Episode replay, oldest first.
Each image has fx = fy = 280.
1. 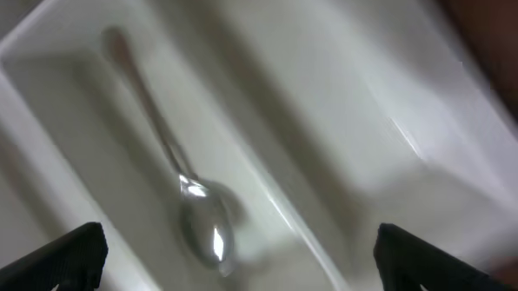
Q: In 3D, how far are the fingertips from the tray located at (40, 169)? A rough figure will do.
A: 217 millimeters
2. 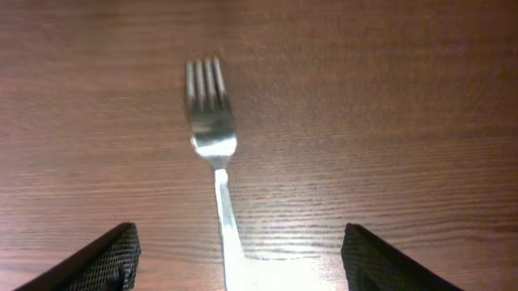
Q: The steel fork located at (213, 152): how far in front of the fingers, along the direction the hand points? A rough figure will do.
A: 84 millimeters
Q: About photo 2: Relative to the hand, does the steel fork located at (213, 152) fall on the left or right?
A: Left
